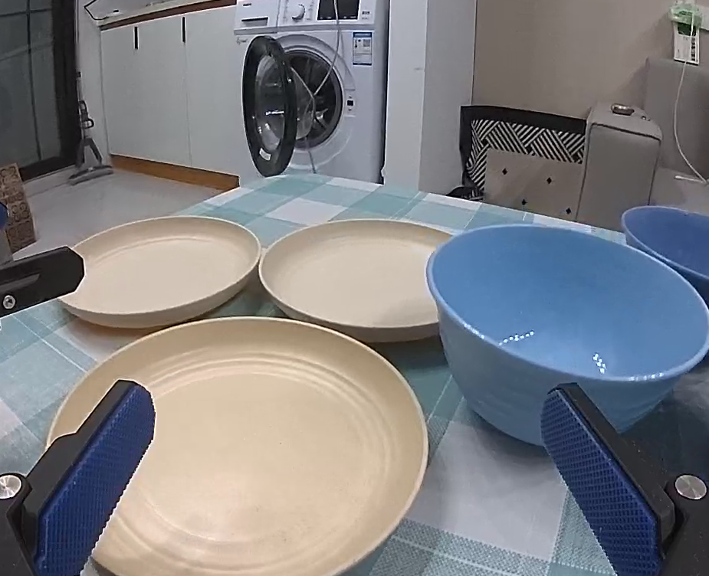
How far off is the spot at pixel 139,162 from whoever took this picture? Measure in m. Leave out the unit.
2.313

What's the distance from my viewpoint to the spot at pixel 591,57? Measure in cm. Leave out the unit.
144.5

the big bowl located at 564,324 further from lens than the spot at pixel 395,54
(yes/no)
No

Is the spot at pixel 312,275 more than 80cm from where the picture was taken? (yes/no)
No

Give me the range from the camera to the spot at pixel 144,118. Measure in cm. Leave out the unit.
214.7

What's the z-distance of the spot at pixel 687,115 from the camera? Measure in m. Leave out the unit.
1.225

